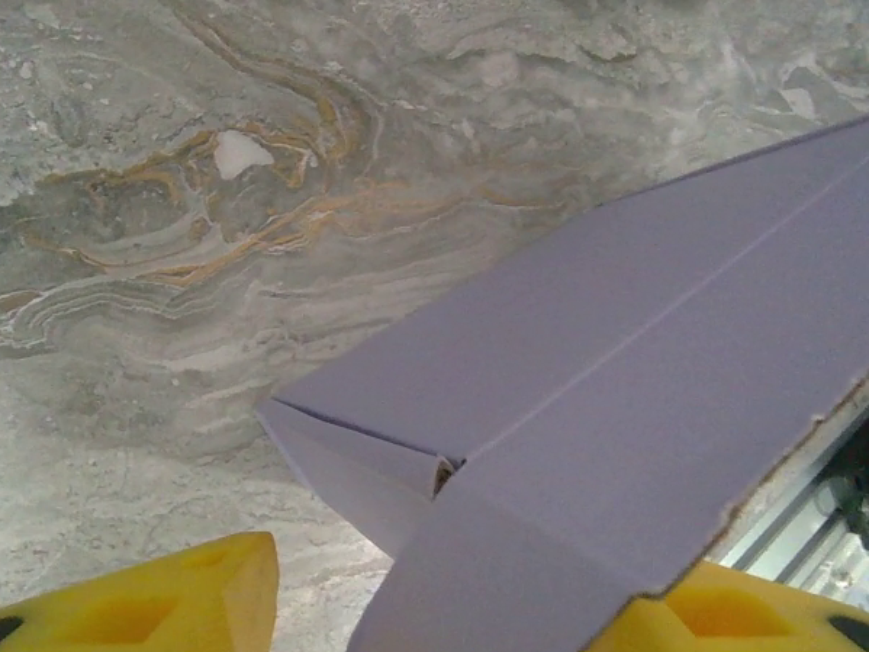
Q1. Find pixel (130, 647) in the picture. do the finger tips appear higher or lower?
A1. higher

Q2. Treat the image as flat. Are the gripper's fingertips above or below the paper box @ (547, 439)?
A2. below

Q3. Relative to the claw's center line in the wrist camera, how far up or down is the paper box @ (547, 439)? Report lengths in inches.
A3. 0.8 in up

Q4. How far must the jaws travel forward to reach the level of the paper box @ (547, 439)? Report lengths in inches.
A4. 0.3 in

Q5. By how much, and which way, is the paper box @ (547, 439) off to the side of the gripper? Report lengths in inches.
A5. 0.8 in right

